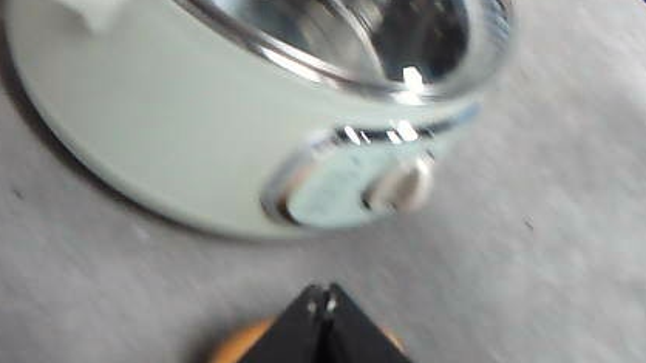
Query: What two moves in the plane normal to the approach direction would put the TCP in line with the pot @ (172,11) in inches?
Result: left 2.2 / up 1.4
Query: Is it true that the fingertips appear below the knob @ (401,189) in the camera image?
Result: yes
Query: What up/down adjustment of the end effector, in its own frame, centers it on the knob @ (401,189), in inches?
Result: down 2.2
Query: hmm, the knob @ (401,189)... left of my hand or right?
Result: right
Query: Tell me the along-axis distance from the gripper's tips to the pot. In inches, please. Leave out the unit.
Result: 5.9
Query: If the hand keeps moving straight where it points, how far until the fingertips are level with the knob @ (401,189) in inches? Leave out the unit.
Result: 7.8
